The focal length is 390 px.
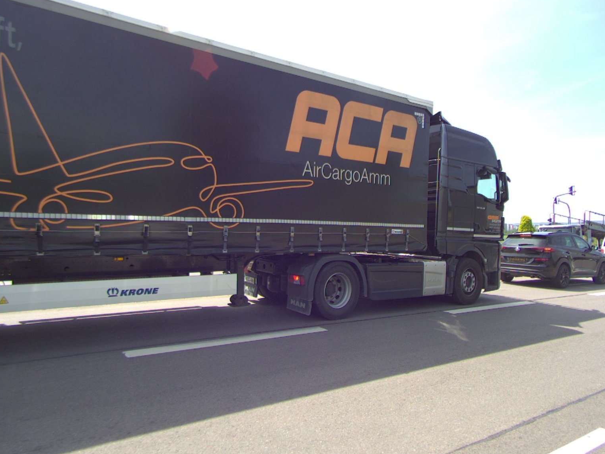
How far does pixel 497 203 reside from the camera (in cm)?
927

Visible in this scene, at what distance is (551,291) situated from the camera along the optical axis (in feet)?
35.6

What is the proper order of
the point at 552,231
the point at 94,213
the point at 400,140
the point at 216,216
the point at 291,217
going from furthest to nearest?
1. the point at 552,231
2. the point at 400,140
3. the point at 291,217
4. the point at 216,216
5. the point at 94,213

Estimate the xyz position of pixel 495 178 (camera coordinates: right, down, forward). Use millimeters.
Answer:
(4420, -1066, 9323)

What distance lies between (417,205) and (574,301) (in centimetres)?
463

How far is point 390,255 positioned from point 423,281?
3.93ft

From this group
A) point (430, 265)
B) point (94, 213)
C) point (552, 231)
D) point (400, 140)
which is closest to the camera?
point (94, 213)

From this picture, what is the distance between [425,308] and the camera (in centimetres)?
786

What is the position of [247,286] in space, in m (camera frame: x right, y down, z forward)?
(-1.14, 1.18, 7.98)

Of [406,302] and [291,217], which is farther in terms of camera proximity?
[406,302]

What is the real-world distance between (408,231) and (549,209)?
1420 inches

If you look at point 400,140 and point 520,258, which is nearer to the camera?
point 400,140

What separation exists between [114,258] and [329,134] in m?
3.75

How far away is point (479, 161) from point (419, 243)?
2576mm

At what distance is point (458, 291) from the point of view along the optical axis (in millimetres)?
8542

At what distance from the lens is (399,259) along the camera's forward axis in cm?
832

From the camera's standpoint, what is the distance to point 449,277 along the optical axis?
27.6ft

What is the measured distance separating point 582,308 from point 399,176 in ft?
15.8

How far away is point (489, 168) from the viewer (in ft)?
29.2

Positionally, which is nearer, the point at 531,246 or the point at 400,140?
the point at 400,140

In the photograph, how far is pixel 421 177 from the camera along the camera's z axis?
26.0 feet

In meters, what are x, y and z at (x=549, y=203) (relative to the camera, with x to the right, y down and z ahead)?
(22.58, -2.09, 37.29)

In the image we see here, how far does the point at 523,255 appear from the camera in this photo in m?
12.4
